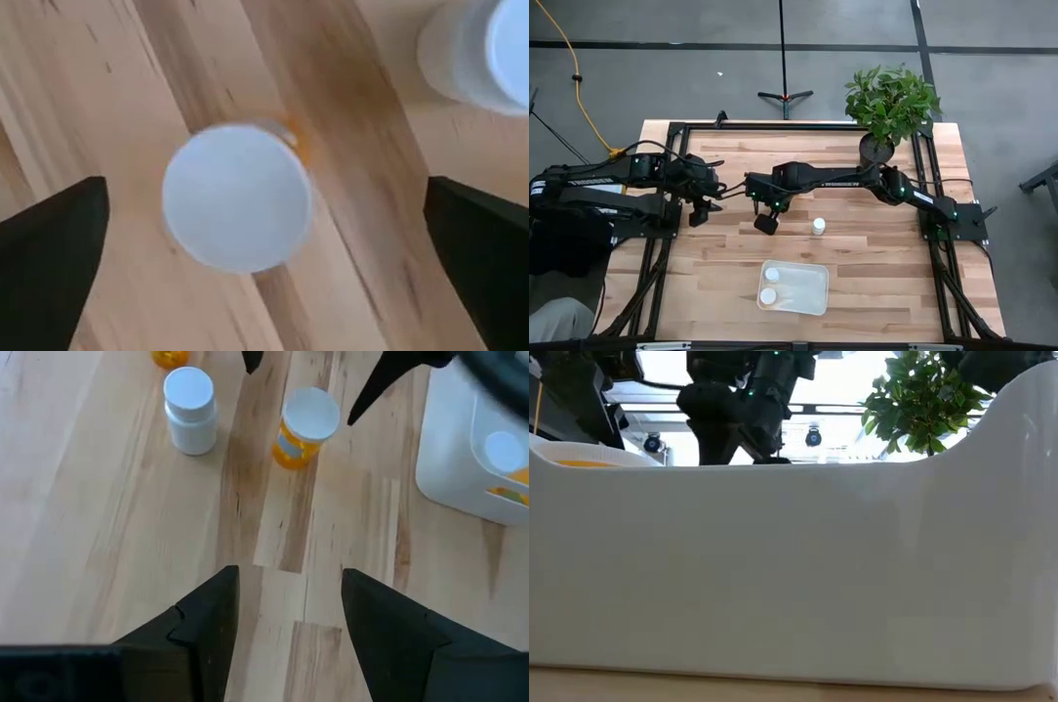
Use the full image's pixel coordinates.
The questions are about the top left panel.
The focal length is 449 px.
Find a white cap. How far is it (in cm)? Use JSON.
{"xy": [235, 196], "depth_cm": 13.3}
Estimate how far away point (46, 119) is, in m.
0.22
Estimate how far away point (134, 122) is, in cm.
20.7
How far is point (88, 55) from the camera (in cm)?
20.8
